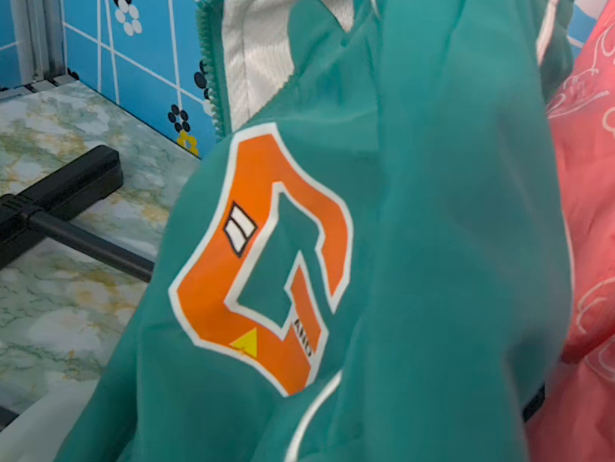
The estimated depth of the point at (557, 388) from the camera is 10 inches.
The actual distance between the point at (187, 119) and the point at (79, 109) is close to 5 inches.
Between the point at (186, 122) and the point at (353, 451), the distance is 29 inches.
Measured point to point, the point at (64, 124) and the point at (557, 388) are 27 inches apart.
Comparing the point at (208, 262) with the point at (186, 122), the nearer to the camera is the point at (208, 262).
